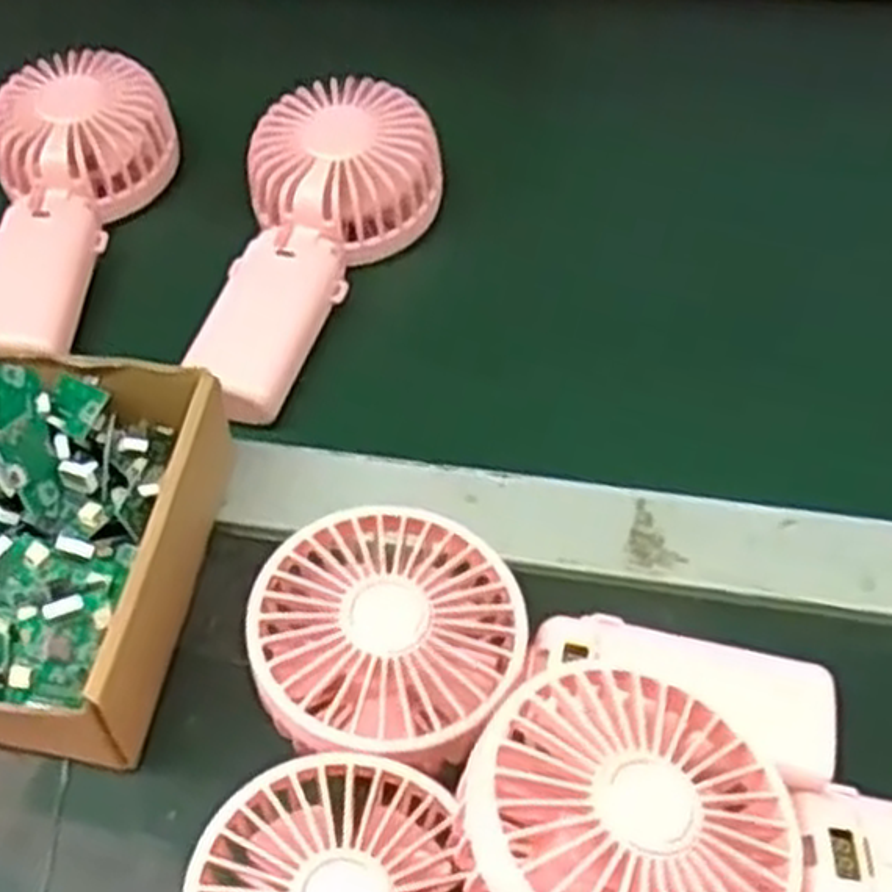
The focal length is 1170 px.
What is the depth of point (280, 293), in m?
0.489
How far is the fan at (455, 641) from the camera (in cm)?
37.9
